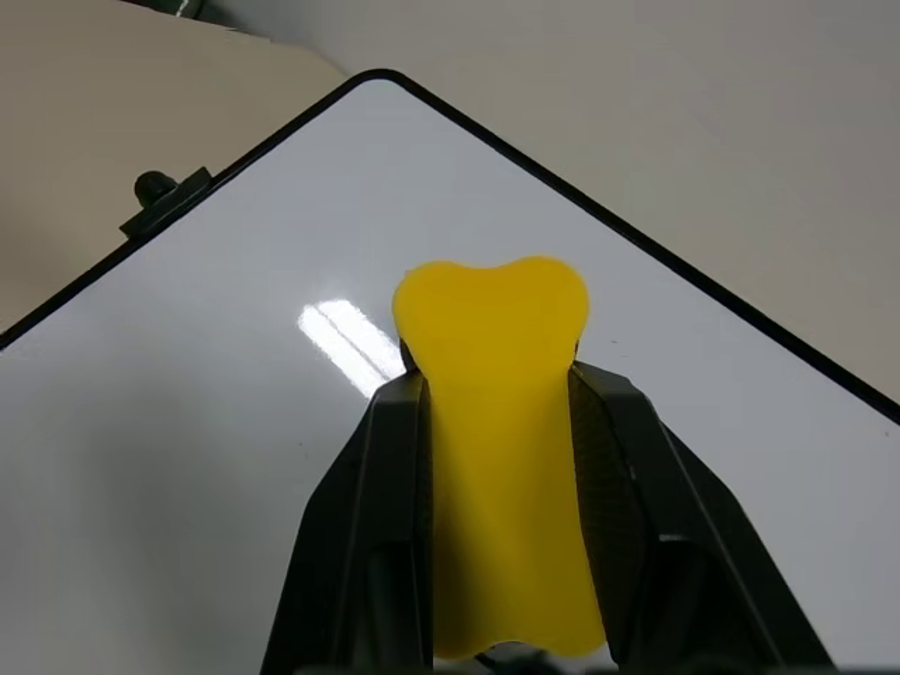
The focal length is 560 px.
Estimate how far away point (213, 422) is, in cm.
14.8
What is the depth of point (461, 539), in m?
0.09
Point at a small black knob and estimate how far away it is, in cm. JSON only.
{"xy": [153, 184], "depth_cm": 17.3}
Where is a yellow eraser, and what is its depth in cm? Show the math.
Location: (495, 422)
Opposite edges: (488, 268), (506, 640)
Span in pixels = √((506 − 488)² + (640 − 268)²) = 372 px
True span ≈ 6.4 cm
Depth = focal length × true span ÷ span in pixels = 560 × 6.4 ÷ 372 = 9.6 cm
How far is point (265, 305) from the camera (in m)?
0.16
